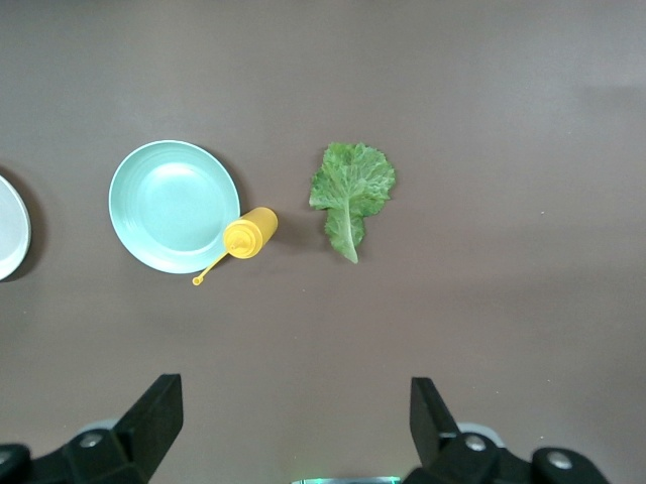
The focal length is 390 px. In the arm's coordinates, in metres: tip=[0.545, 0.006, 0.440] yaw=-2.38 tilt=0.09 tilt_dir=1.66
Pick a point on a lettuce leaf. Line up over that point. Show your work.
Lettuce leaf: pixel (352, 193)
Where the gripper would land: (330, 231)
Error right in the picture ≈ 0.033 m
Error up in the picture ≈ 0.057 m
Picture right, in the arm's axes = (cos(yaw), sin(yaw)) = (cos(-2.38), sin(-2.38)) = (-0.724, -0.690)
Picture up, in the arm's axes = (-sin(yaw), cos(yaw)) = (0.690, -0.724)
Move = error right × picture right + error up × picture up = 0.033 × (-0.724, -0.690) + 0.057 × (0.690, -0.724) = (0.015, -0.064) m
New position = tip + move = (0.545, 0.006) + (0.015, -0.064) = (0.560, -0.058) m
Distance to move = √(0.015² + (-0.064)²) = 0.066 m
Lined up before moving (within 0.02 m)? 0.066 ≥ 0.02, so no
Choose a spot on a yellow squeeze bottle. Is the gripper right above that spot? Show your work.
Yellow squeeze bottle: pixel (250, 235)
Where the gripper would land: (330, 231)
Error right in the picture ≈ -0.089 m
Error up in the picture ≈ 0.016 m
Picture right, in the arm's axes = (cos(yaw), sin(yaw)) = (cos(-2.38), sin(-2.38)) = (-0.724, -0.690)
Picture up, in the arm's axes = (-sin(yaw), cos(yaw)) = (0.690, -0.724)
Move = error right × picture right + error up × picture up = -0.089 × (-0.724, -0.690) + 0.016 × (0.690, -0.724) = (0.075, 0.050) m
New position = tip + move = (0.545, 0.006) + (0.075, 0.050) = (0.620, 0.056) m
Distance to move = √(0.075² + 0.050²) = 0.090 m
Lined up (within 0.02 m)? 0.090 ≥ 0.02, so no
